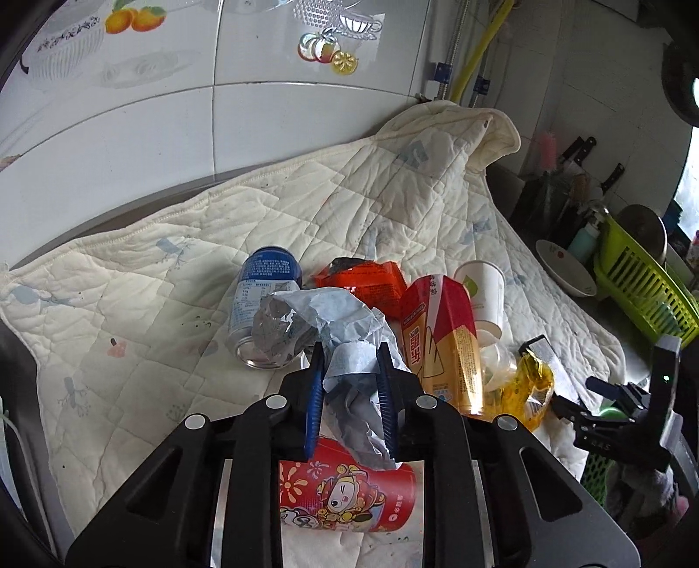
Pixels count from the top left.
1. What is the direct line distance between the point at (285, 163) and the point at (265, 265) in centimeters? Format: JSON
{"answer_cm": 13.2}
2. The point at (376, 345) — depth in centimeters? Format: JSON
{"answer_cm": 12.4}
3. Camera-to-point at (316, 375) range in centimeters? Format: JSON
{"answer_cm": 9.6}
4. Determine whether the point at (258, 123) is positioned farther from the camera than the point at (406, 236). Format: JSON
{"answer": false}
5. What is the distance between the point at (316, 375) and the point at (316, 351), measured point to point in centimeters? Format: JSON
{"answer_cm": 1.6}
